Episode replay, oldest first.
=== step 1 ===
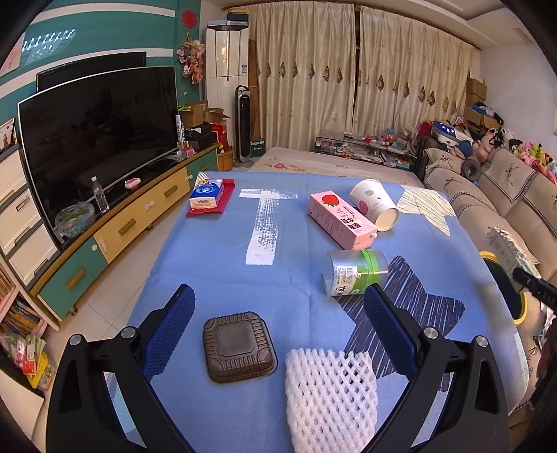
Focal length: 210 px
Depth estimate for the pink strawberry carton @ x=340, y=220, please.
about 29.8 centimeters

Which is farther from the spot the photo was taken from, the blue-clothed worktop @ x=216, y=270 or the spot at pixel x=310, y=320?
the blue-clothed worktop @ x=216, y=270

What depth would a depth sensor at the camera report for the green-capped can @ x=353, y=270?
about 21.4 centimeters

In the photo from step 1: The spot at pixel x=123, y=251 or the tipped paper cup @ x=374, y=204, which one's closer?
the tipped paper cup @ x=374, y=204

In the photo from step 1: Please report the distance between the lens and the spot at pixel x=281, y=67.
about 209.5 centimeters

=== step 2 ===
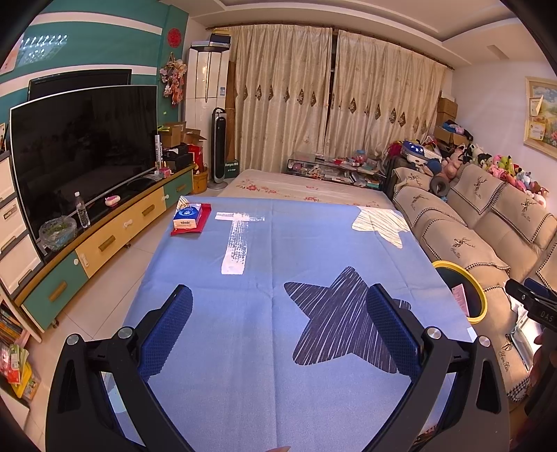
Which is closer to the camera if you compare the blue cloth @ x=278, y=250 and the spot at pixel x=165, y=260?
the spot at pixel x=165, y=260

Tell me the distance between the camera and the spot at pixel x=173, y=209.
about 184.5 centimeters

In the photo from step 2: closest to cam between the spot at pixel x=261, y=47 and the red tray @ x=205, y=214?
the red tray @ x=205, y=214

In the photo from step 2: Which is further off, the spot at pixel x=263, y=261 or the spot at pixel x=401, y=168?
the spot at pixel x=401, y=168

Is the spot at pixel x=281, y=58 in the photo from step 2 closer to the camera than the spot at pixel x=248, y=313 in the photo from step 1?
no

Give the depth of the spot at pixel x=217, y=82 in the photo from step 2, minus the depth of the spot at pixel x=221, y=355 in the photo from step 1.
185.2 centimeters

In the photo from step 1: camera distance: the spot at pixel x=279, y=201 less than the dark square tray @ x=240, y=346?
no

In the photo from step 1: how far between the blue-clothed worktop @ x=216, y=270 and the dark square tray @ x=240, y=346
about 12.1 centimeters

